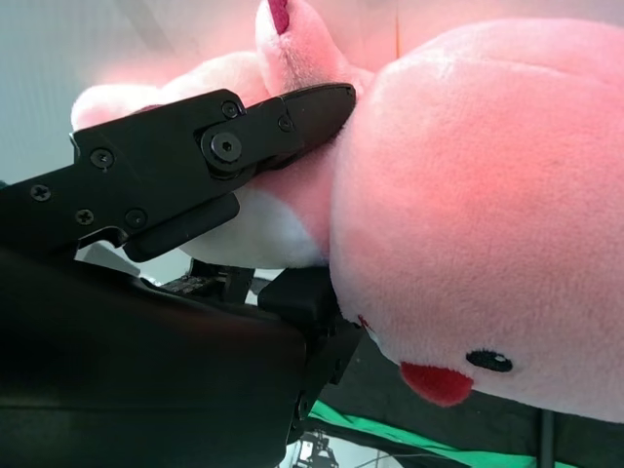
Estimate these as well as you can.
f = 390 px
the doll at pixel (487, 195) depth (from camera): 2.8in
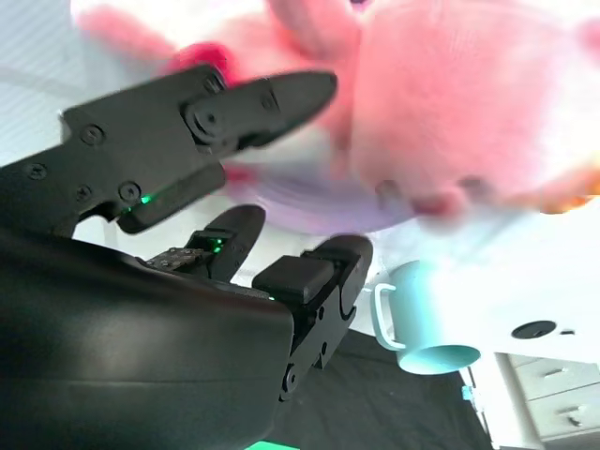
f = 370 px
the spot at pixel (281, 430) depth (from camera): 28.3in
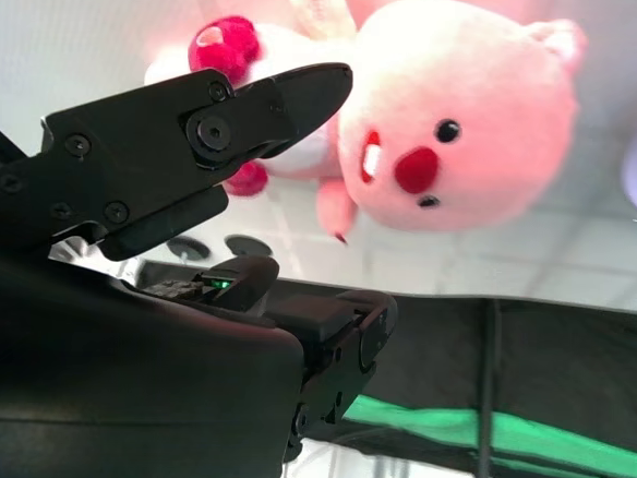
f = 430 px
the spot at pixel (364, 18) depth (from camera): 9.2in
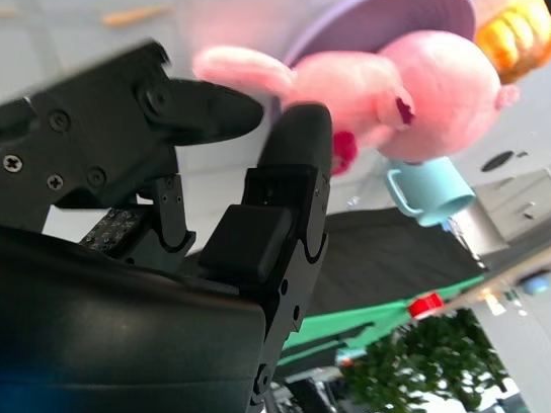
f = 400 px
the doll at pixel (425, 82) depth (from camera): 11.5in
